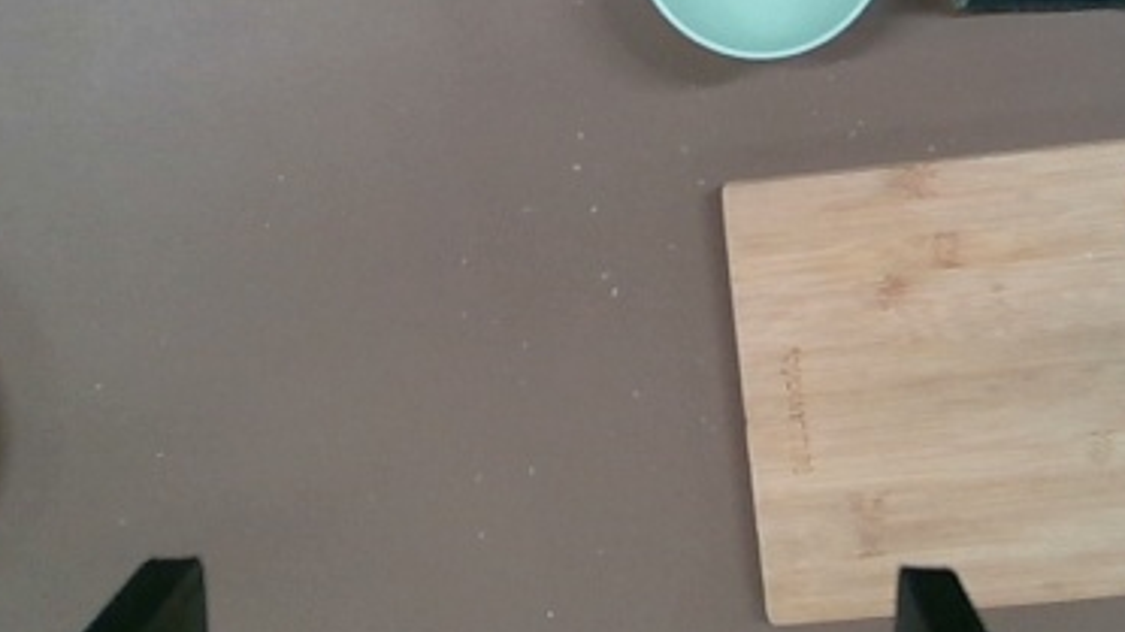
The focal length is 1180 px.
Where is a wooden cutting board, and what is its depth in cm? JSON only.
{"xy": [1044, 358], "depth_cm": 59.7}
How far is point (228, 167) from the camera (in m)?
0.624
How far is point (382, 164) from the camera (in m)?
0.619
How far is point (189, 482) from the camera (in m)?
0.645
